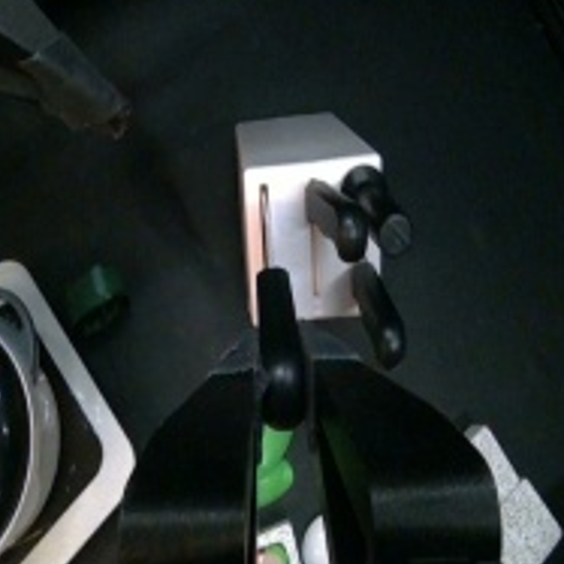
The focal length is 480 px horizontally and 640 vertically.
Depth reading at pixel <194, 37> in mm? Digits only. 405
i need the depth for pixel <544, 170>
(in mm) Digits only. 396
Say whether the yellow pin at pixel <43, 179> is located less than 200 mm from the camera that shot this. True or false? Not in view.
